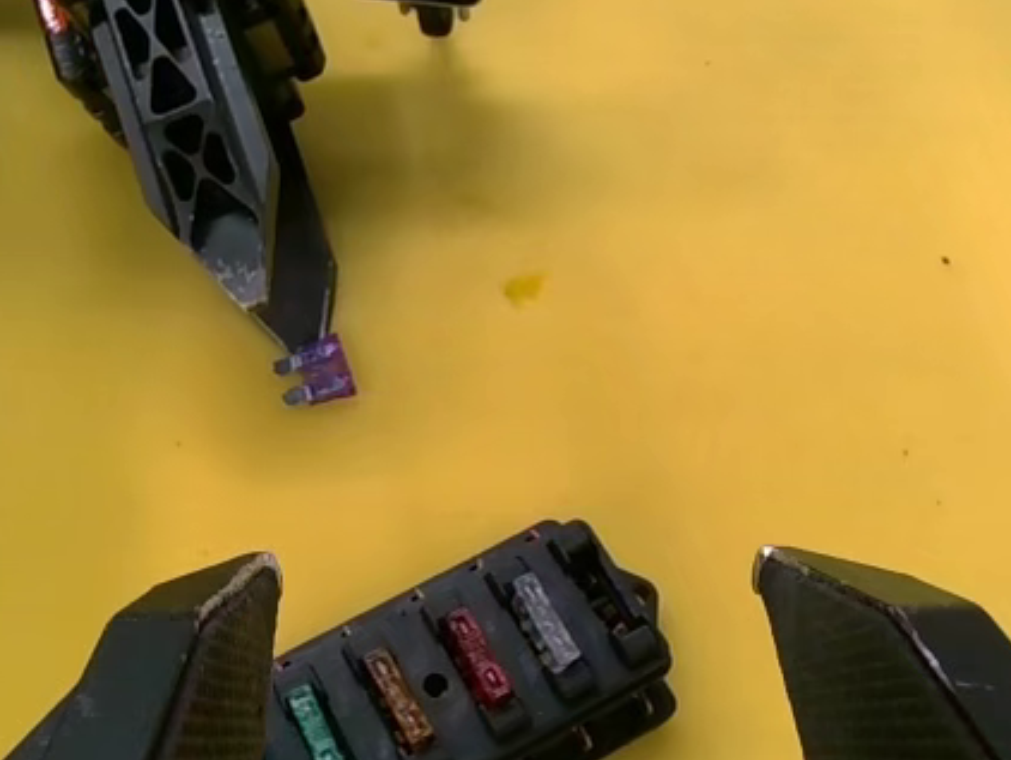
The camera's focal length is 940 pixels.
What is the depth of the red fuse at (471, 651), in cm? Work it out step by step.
Actual size ≈ 2.1 cm
Opposite edges: (451, 612), (500, 706)
Apparent size = √((500 − 451)² + (706 − 612)²) = 106 px
Distance = focal length × actual size / apparent size = 940 × 2.1 / 106 = 18.6 cm
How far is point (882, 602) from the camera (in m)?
0.080
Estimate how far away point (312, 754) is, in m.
0.177
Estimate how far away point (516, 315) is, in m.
0.244
